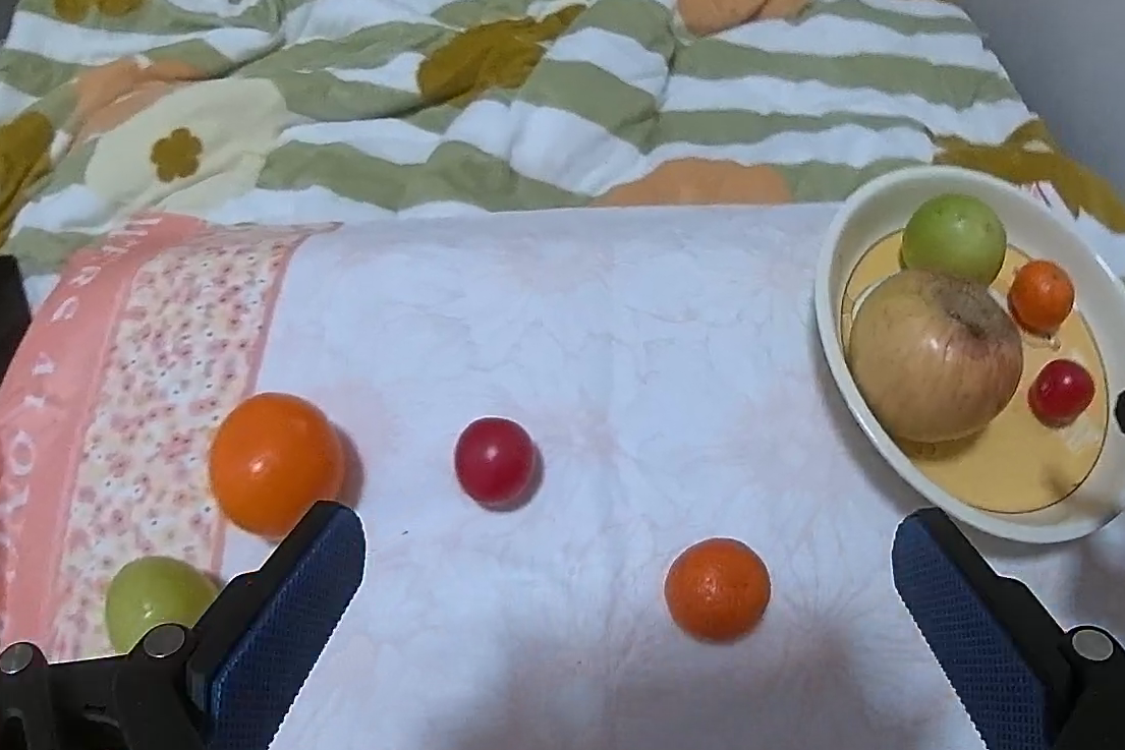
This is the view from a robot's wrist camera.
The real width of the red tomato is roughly 3.3 cm.
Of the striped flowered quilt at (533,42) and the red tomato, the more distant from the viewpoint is the striped flowered quilt.
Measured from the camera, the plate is 21.4 cm away.
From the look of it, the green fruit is 16.0 cm from the camera.
